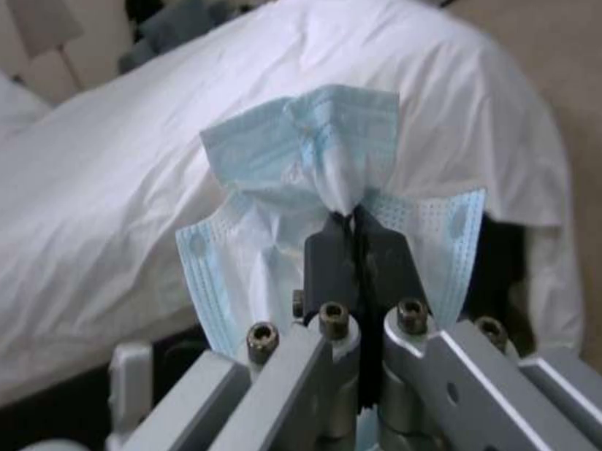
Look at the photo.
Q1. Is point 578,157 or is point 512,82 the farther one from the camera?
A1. point 578,157

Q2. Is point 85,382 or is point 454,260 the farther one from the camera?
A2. point 85,382

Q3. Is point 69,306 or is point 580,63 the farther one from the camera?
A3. point 580,63

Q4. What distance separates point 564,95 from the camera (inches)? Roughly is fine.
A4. 50

